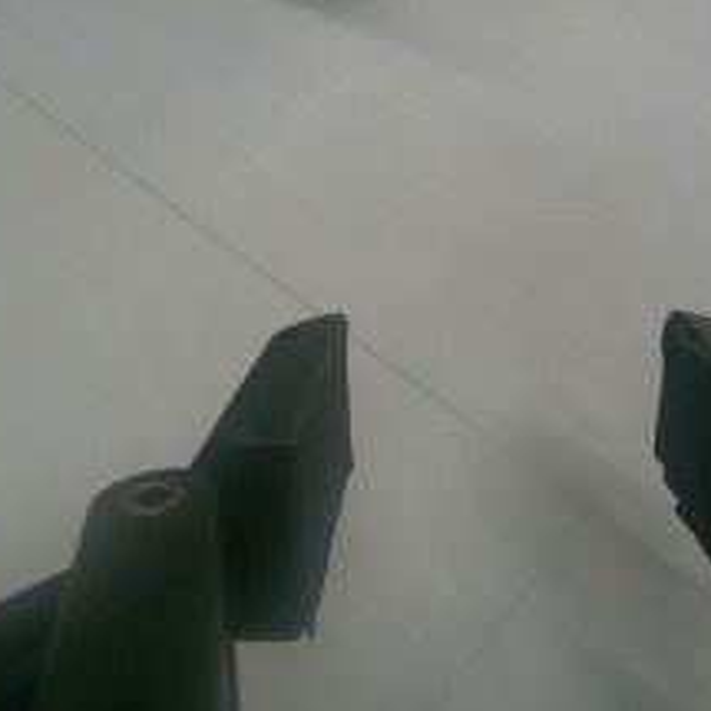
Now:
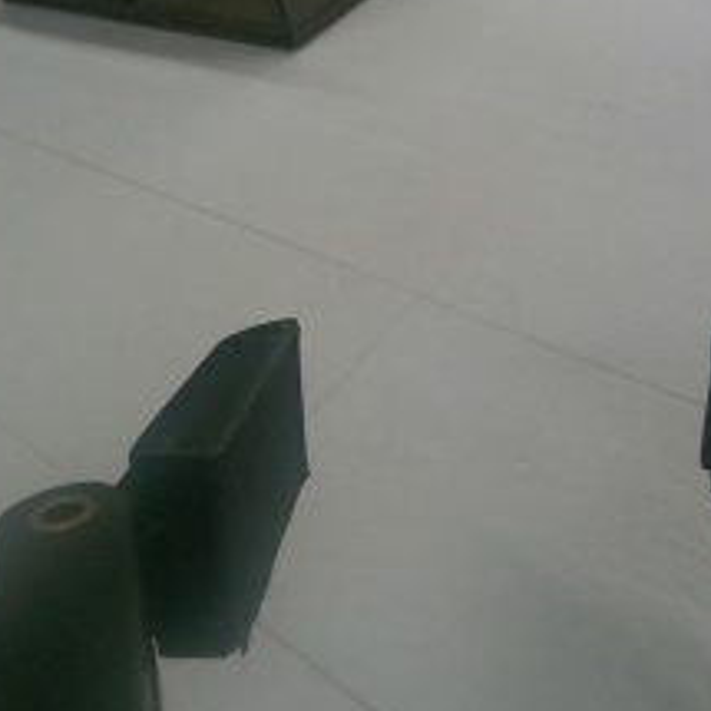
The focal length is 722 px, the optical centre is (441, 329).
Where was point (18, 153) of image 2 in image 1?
[5, 116]
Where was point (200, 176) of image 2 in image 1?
[251, 199]
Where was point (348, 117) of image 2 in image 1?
[472, 114]
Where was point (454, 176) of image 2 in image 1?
[639, 260]
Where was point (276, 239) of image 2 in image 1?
[361, 344]
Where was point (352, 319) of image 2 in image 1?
[478, 534]
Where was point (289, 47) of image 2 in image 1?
out of view
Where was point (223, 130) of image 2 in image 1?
[287, 113]
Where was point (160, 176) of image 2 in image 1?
[195, 190]
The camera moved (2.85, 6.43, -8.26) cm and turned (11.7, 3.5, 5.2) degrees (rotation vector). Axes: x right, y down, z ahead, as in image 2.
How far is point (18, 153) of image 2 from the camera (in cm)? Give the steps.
Same point in image 1: (5, 116)
Lens distortion: small
Corrected for the turn = (5, 116) rotated by (-11.7, -3.5, -5.2) degrees = (-53, 306)
Parallax in y = 306 − 153 = 153 px
Pixels from centre = 306 − 329 = -23 px
Depth = (focal length × move down − pixels from centre × move ahead) ÷ parallax = (722 × 6.43 − (-23) × (-8.26)) ÷ 153 = (4642.46 − 189.98) ÷ 153 = 4452.48 ÷ 153 = 29.1 cm
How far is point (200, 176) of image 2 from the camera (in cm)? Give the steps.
Same point in image 1: (251, 199)
Lens distortion: small
Corrected for the turn = (251, 199) rotated by (-11.7, -3.5, -5.2) degrees = (201, 366)
Parallax in y = 366 − 176 = 190 px
Pixels from centre = 366 − 329 = 37 px
Depth = (focal length × move down − pixels from centre × move ahead) ÷ parallax = (722 × 6.43 − 37 × (-8.26)) ÷ 190 = (4642.46 − (-305.62)) ÷ 190 = 4948.08 ÷ 190 = 26.0 cm
